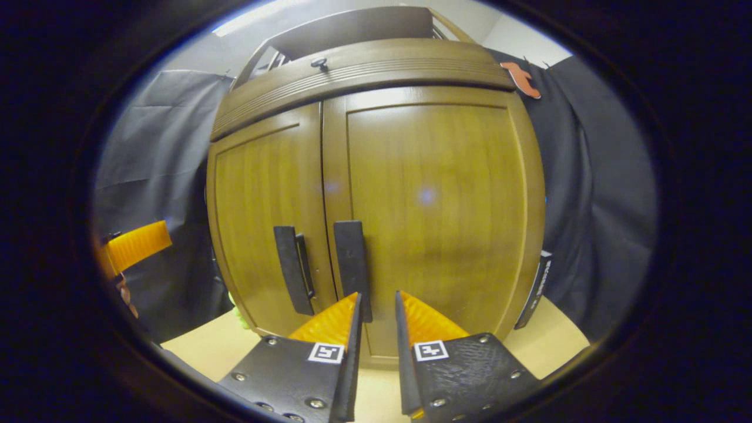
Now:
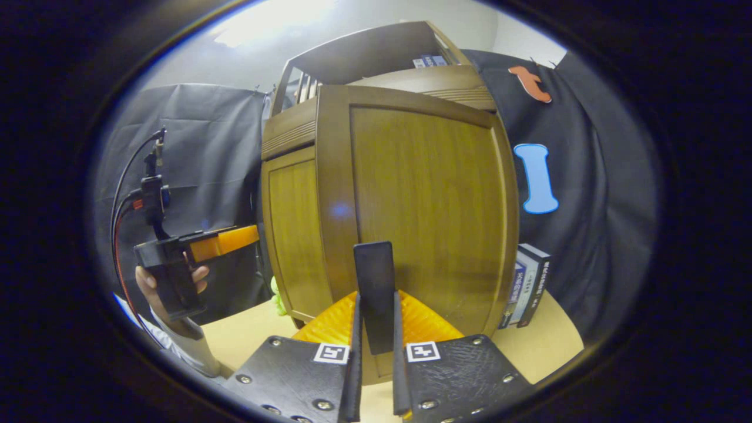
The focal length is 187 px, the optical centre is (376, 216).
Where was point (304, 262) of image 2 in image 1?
[258, 273]
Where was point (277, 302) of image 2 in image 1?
[239, 314]
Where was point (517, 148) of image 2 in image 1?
hidden
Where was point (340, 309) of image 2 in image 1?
on the gripper
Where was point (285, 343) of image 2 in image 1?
on the gripper
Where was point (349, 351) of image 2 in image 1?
on the gripper
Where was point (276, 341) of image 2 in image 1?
on the gripper
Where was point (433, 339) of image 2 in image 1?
on the gripper
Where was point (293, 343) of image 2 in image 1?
on the gripper
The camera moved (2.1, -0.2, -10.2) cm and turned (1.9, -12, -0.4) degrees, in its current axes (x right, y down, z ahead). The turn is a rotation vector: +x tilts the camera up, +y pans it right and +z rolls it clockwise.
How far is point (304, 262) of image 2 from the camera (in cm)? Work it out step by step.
In image 1: (258, 273)
Lens distortion: too large to triangulate
Depth by eye: about 40.1 cm
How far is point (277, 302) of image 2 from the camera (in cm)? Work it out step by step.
In image 1: (239, 314)
Lens distortion: too large to triangulate
Depth by eye: about 56.5 cm
